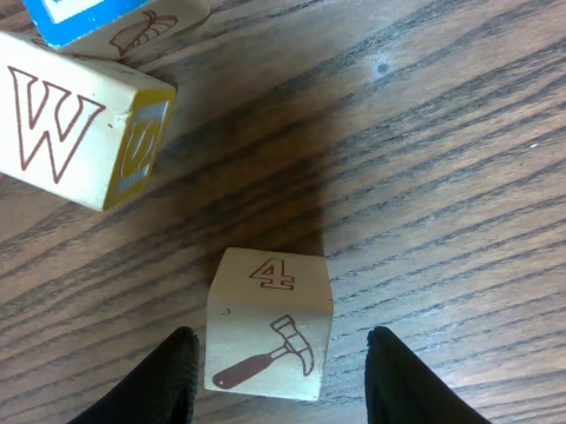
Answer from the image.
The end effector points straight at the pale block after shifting 0.1 cm left and 0.9 cm up.
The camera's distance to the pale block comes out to 9.0 cm.
